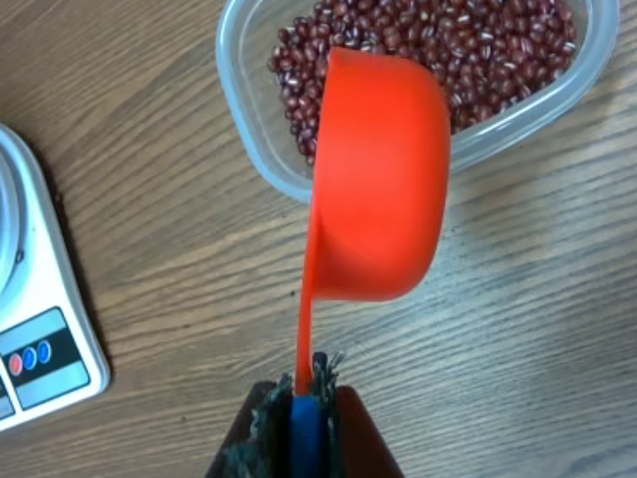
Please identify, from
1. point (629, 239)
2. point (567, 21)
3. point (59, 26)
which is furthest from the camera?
point (59, 26)

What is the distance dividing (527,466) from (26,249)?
12.82 inches

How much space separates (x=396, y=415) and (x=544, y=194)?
0.14 m

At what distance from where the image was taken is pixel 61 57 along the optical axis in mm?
386

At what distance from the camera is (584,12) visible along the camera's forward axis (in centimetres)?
21.3

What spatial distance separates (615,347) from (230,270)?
209 millimetres

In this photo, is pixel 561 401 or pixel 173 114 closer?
pixel 561 401

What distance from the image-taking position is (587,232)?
0.866ft

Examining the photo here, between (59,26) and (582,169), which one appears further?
(59,26)

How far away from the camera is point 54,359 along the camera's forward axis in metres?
0.37

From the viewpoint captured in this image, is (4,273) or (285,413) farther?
(4,273)

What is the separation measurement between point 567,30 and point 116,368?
0.33 metres

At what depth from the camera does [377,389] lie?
307mm

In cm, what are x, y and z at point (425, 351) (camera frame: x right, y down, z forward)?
(5.6, 5.8, 29.6)

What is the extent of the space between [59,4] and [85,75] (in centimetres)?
5.8

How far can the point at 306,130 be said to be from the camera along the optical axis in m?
0.27

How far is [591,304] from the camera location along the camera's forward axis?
0.27 meters

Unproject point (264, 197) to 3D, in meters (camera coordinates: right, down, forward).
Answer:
(-0.031, -0.025, 0.329)

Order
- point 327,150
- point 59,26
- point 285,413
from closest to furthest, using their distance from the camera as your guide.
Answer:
point 285,413 → point 327,150 → point 59,26

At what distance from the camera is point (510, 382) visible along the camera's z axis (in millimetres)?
280

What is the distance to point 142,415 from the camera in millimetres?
367

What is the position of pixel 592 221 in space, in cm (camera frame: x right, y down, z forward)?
(13.0, -0.8, 26.3)

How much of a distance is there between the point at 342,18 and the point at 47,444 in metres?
0.35
